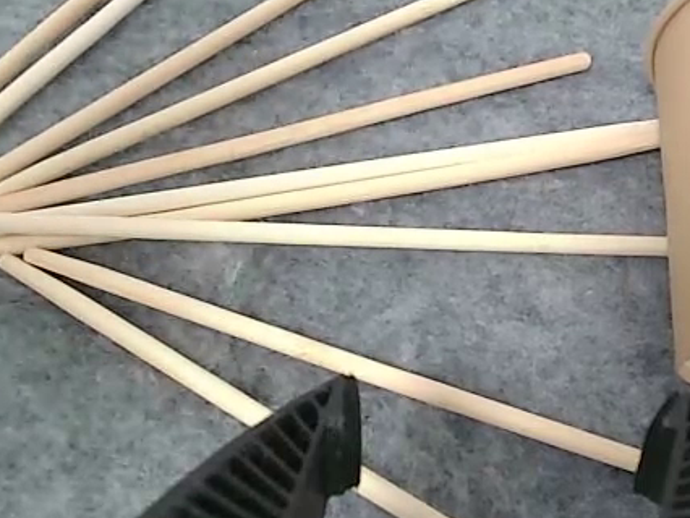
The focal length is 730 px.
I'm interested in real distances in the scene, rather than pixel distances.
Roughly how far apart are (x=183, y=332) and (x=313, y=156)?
0.198ft

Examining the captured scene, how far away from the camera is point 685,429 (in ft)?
0.390

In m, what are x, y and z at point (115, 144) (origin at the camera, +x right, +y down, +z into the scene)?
(-0.063, -0.031, 0.209)

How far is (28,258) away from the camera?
0.195 meters

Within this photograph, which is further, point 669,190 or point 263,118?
point 263,118

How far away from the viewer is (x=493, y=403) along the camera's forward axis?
169 millimetres

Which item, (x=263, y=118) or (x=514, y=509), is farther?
(x=263, y=118)

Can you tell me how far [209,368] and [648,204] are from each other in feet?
0.402

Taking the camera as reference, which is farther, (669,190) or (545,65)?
(545,65)

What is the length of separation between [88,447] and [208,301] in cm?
4.4

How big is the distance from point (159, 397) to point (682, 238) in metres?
0.125

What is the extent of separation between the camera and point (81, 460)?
174 millimetres

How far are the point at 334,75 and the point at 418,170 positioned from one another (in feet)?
0.142

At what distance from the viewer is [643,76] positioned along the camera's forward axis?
21.4cm

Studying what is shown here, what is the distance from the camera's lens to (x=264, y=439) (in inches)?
4.32

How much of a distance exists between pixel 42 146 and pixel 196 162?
0.141ft

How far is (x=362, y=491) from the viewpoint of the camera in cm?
16.3

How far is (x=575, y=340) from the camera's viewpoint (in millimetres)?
179

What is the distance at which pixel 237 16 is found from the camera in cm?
23.0

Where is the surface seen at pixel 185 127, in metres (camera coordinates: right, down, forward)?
(-0.045, -0.038, 0.214)

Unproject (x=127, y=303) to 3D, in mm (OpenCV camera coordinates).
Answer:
(-55, 11, 191)
